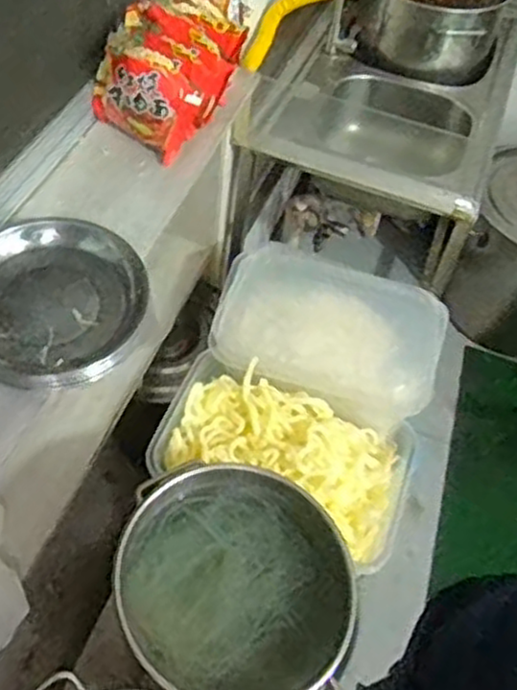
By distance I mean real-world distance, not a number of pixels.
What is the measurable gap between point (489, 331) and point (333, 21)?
881 millimetres

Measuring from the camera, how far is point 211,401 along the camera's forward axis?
1152mm

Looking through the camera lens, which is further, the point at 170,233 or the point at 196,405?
the point at 170,233

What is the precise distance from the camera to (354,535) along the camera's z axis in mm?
1078

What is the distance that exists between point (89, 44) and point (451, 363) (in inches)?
49.51

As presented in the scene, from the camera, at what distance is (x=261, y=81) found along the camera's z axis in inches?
44.35

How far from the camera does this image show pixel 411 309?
1.271m

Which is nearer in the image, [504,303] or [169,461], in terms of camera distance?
[169,461]

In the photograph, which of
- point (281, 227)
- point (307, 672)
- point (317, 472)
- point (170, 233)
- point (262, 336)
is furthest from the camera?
point (281, 227)

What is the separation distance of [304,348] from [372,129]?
1.673 feet

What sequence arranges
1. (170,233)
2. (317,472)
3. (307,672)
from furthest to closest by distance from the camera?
(170,233) → (317,472) → (307,672)

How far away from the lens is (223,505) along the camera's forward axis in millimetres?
951

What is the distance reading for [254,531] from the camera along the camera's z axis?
946 millimetres

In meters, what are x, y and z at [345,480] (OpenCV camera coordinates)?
(0.118, 0.181, 1.101)

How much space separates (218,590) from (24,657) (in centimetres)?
57.7

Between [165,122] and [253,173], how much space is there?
430 millimetres

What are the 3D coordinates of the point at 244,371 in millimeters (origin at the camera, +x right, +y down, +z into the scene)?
(-24, 37, 1174)

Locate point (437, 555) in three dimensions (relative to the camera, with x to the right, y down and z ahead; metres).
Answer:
(0.357, 0.412, 1.642)

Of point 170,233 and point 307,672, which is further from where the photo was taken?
point 170,233

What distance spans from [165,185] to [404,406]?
1.661 ft

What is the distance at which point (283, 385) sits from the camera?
1.169m

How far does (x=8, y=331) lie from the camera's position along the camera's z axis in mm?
759

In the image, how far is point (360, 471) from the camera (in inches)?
44.33
